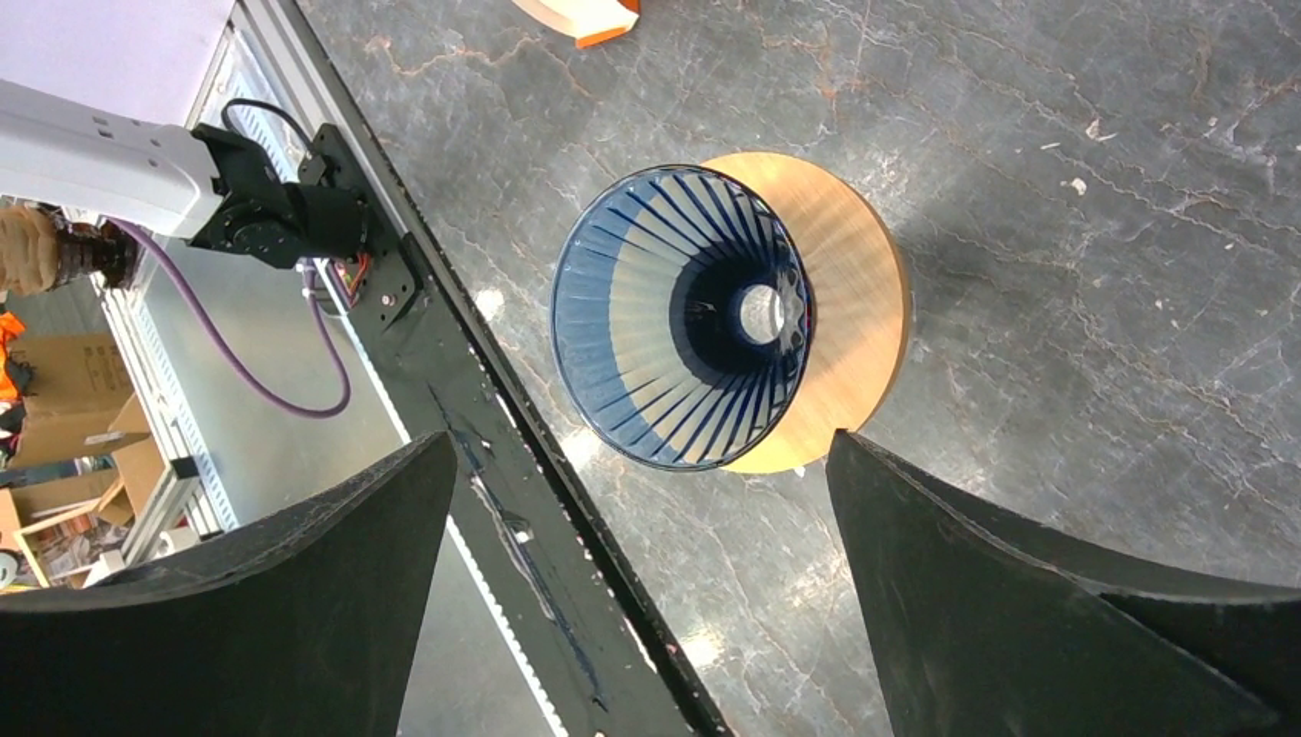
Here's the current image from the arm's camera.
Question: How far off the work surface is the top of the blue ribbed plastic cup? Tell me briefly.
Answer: It reaches 19.2 cm.

